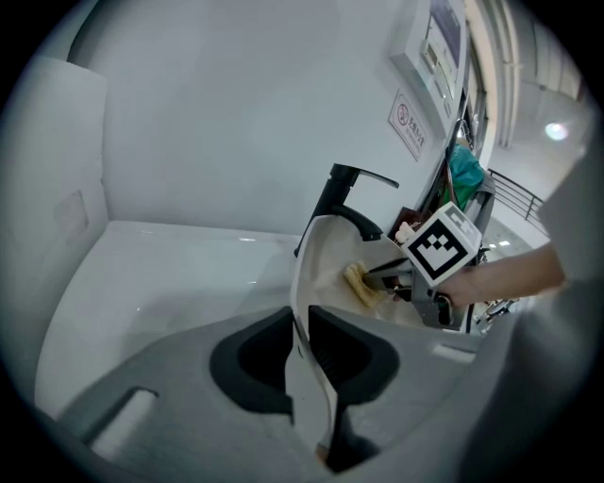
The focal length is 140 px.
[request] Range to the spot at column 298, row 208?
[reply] 12.6 inches
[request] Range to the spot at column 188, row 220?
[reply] 8.7 inches
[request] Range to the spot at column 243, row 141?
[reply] 7.8 inches
